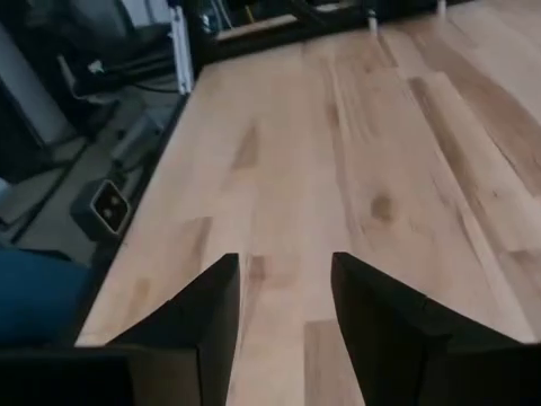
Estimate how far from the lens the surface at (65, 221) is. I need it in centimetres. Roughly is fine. 201
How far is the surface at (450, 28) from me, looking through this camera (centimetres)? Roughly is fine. 54
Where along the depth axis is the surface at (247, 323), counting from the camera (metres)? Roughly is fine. 0.26
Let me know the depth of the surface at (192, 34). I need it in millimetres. 660
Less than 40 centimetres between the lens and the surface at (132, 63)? no
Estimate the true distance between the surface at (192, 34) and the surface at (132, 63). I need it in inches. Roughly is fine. 7
